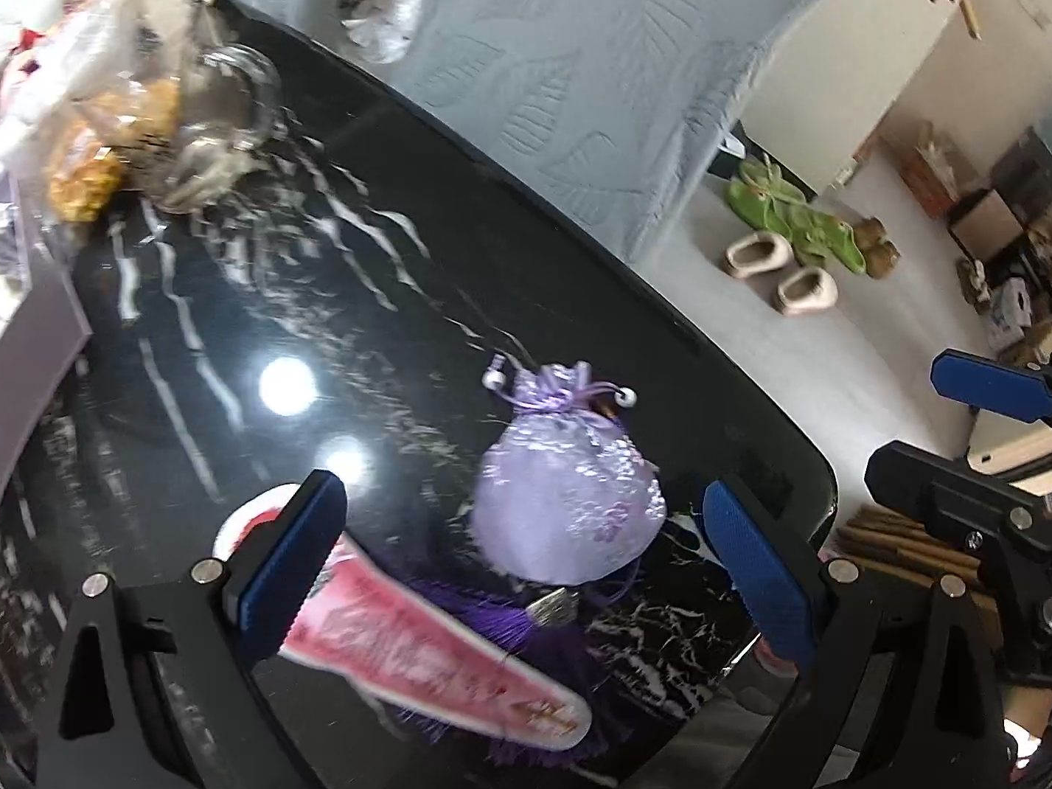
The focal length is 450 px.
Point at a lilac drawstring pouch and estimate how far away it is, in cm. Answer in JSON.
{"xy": [567, 504], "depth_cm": 13.7}
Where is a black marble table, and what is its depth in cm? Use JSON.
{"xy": [242, 319], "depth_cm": 19.1}
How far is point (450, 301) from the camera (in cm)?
20.3
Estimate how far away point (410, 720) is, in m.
0.130
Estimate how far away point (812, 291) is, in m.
1.036
